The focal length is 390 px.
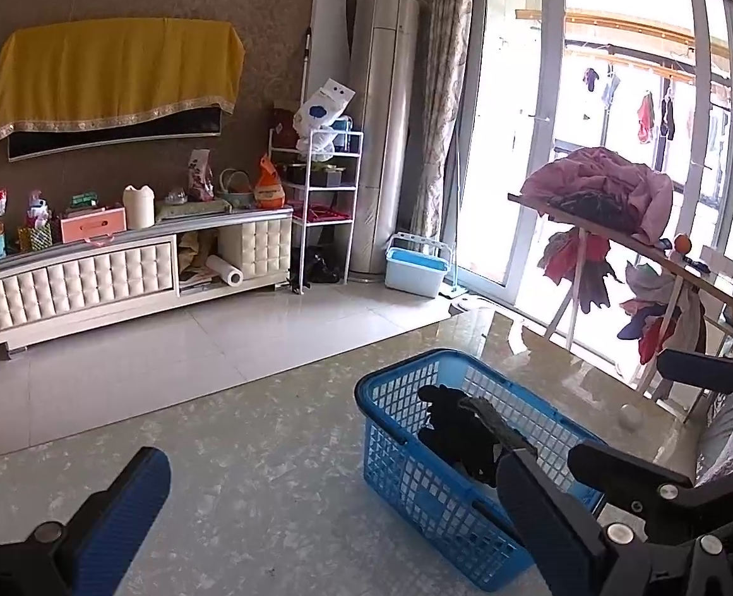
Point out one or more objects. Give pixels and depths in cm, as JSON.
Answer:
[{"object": "dark cloth", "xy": [463, 436], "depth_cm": 37.1}]

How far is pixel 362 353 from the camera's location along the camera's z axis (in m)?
0.656

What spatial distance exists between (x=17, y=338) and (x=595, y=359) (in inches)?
103.34

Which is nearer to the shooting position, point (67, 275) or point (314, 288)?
point (67, 275)

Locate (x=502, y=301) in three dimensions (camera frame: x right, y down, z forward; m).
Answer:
(0.774, 0.010, 2.123)

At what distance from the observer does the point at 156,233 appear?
1.299 meters

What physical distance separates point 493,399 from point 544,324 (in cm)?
173.0

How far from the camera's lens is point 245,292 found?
70.00 inches

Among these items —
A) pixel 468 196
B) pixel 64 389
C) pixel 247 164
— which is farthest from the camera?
pixel 468 196

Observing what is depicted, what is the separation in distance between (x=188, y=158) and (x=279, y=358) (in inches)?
39.81

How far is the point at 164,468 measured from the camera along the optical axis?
8.7 cm

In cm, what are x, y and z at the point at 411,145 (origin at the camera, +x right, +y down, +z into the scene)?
(26.6, -87.3, 209.2)

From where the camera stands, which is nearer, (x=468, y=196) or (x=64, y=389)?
(x=64, y=389)

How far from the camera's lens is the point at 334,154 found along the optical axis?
1.706 meters

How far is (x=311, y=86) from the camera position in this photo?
5.975ft

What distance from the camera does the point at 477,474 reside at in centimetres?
35.4

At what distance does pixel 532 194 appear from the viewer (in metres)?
0.920

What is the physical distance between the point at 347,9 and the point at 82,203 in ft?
5.605
